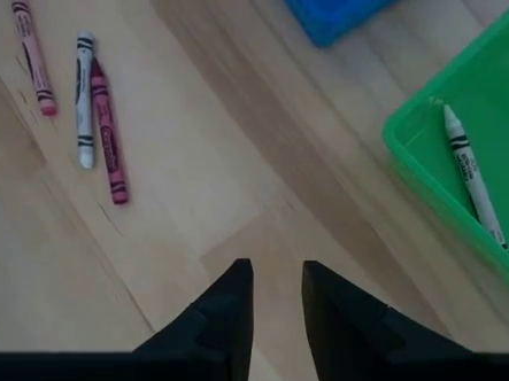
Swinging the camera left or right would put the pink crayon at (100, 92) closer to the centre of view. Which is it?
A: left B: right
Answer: A
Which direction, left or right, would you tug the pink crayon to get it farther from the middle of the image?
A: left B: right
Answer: A
